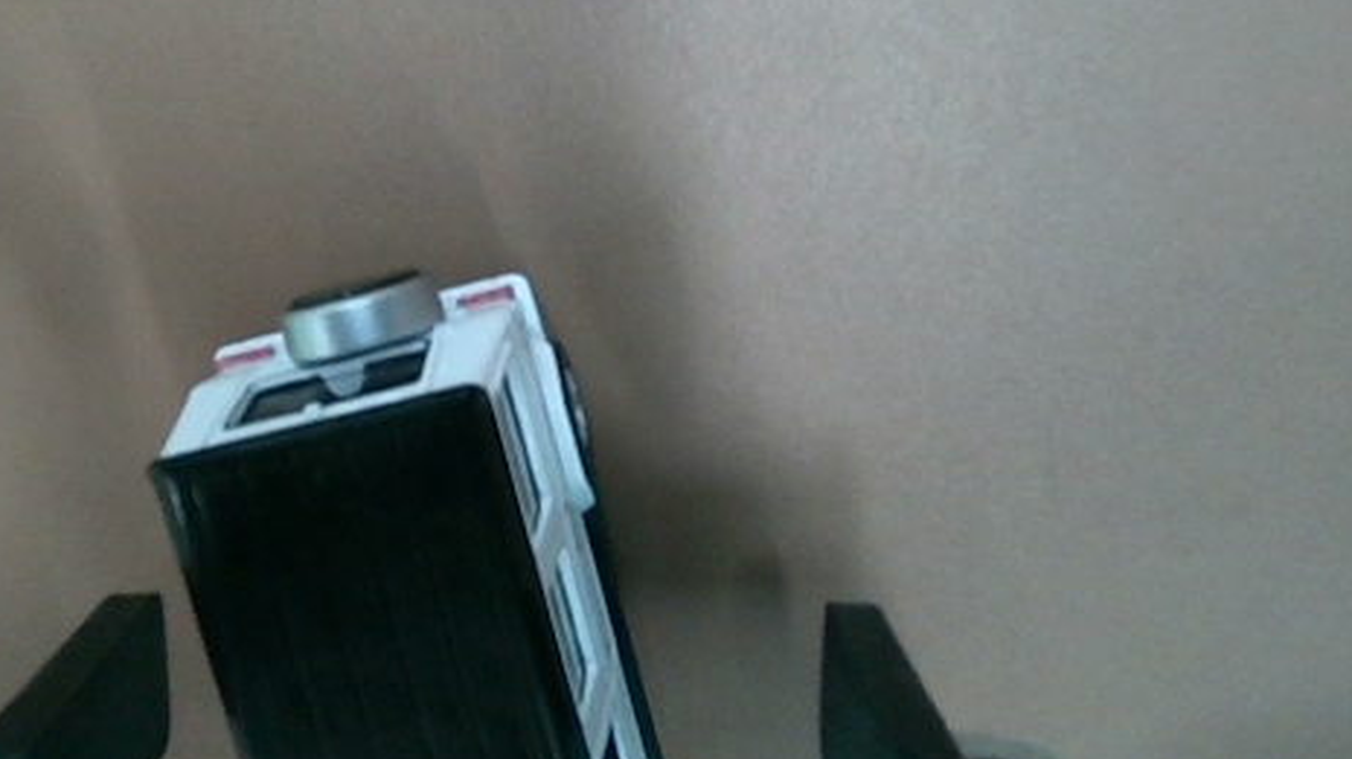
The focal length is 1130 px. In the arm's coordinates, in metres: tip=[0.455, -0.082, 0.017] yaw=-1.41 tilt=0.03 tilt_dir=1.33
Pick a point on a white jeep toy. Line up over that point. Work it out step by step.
White jeep toy: at (420, 603)
Going straight down, the gripper lands at: (505, 632)
Gap right in the image ≈ -0.006 m
Gap up in the image ≈ 0.020 m
Image right, in the arm's axes = (cos(yaw), sin(yaw)) = (cos(-1.41), sin(-1.41)) = (0.160, -0.987)
Image up, in the arm's axes = (-sin(yaw), cos(yaw)) = (0.987, 0.160)
Move = gap right × image right + gap up × image up = -0.006 × (0.160, -0.987) + 0.020 × (0.987, 0.160) = (0.019, 0.009) m
New position = tip + move = (0.455, -0.082) + (0.019, 0.009) = (0.474, -0.073) m
Distance to move = √(0.019² + 0.009²) = 0.021 m
Already lined up (within 0.02 m)? 0.021 ≥ 0.02, so no
